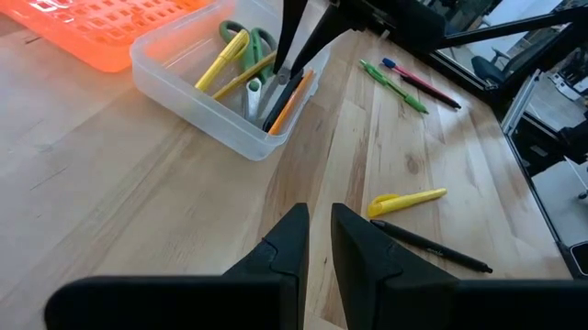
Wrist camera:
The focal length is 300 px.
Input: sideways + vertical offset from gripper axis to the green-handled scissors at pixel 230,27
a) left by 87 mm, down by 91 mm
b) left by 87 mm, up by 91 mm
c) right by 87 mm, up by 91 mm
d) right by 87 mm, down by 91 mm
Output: b) left by 87 mm, up by 91 mm
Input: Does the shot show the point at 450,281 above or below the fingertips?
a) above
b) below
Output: b) below
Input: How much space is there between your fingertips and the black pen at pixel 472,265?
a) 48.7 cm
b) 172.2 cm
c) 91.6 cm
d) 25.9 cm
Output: d) 25.9 cm
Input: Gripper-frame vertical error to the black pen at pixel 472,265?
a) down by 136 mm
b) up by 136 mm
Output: a) down by 136 mm
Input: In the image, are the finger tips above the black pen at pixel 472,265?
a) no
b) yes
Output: b) yes
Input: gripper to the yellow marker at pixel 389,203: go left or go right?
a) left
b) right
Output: b) right
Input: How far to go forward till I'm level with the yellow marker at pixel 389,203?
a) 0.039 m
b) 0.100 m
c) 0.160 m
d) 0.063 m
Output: c) 0.160 m
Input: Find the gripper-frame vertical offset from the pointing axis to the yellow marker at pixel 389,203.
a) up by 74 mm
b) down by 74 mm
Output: b) down by 74 mm
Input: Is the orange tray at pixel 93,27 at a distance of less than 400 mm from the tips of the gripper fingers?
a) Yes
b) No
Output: a) Yes
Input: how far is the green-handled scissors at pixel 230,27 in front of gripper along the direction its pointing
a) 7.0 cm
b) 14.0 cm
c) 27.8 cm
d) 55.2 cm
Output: c) 27.8 cm
